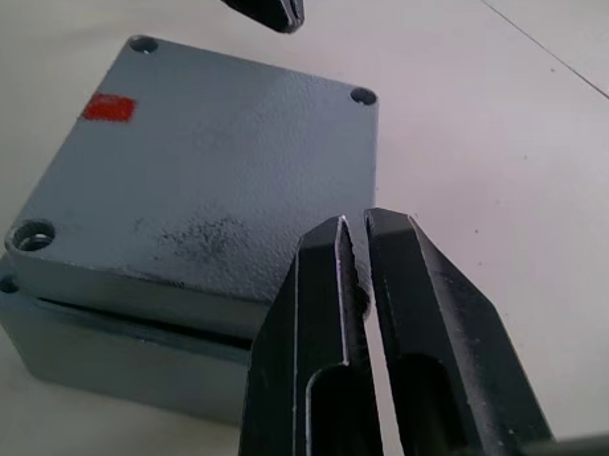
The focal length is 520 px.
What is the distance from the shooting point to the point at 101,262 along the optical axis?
0.09m

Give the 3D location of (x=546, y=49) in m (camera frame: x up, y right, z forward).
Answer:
(0.111, 0.150, 0.313)

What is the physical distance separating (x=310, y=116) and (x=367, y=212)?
0.115ft

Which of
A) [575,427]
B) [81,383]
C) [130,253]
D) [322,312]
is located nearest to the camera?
[322,312]

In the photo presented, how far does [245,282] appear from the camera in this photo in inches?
3.78

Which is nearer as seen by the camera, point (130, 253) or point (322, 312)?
point (322, 312)

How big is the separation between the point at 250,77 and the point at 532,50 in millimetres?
238

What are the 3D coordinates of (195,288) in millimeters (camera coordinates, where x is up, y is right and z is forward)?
(-11, -20, 94)

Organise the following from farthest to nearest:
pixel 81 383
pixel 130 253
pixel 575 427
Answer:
pixel 575 427 → pixel 81 383 → pixel 130 253

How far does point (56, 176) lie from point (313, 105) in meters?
0.06

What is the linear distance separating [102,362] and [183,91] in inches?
2.58

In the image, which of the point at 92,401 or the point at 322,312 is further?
the point at 92,401

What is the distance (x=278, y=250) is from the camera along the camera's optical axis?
0.336 feet

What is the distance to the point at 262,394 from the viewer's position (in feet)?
0.21

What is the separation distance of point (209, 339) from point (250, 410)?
0.04 m

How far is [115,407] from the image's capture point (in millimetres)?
128

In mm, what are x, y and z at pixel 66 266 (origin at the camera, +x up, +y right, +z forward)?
(-7, -43, 93)

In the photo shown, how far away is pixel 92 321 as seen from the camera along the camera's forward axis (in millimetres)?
104

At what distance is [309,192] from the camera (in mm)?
115

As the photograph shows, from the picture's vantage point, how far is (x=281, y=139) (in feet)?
0.41

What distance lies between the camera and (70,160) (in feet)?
0.35
